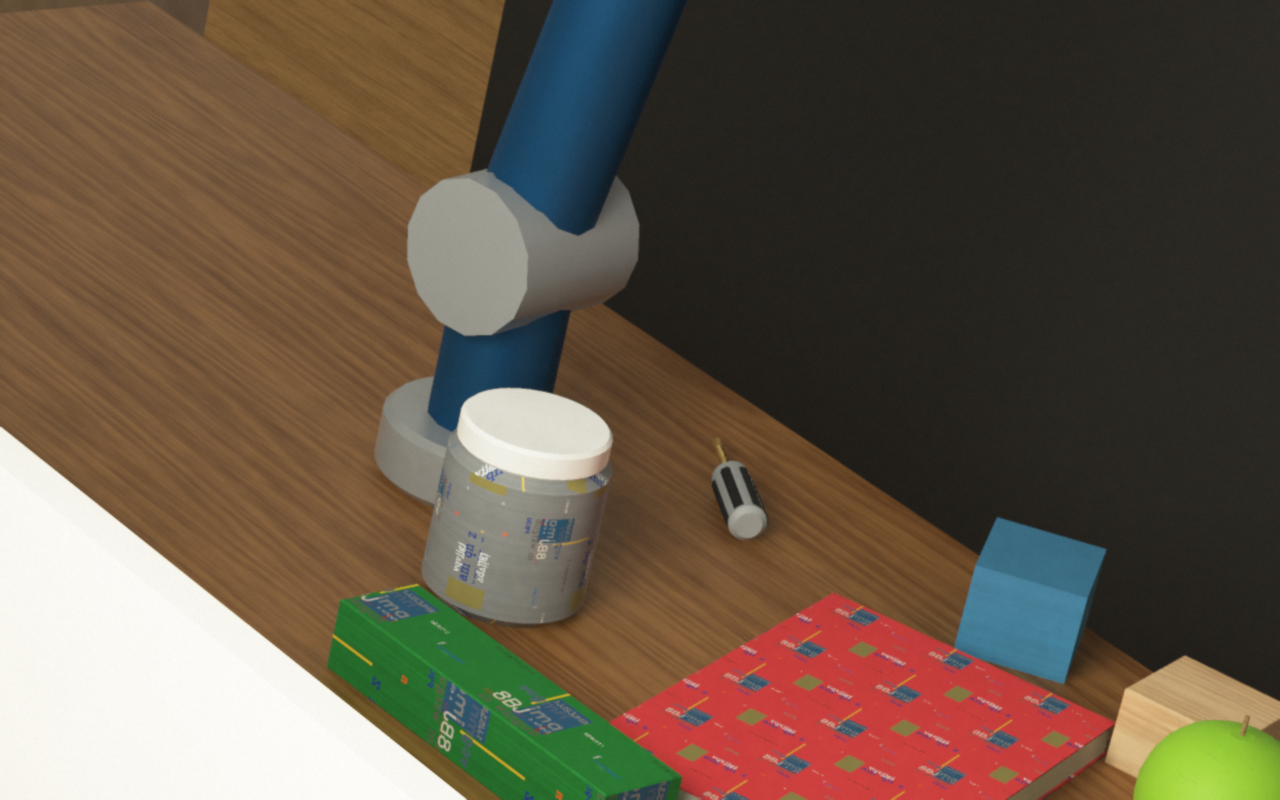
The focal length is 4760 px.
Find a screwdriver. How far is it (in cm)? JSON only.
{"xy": [737, 497], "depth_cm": 251.9}
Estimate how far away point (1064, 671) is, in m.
2.44
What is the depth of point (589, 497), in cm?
235.4
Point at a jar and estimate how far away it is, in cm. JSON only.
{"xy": [518, 508], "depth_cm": 234.1}
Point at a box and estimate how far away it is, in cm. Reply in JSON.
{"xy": [486, 704], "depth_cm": 221.3}
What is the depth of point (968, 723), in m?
2.34
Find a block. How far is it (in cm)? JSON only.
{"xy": [1029, 600], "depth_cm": 243.3}
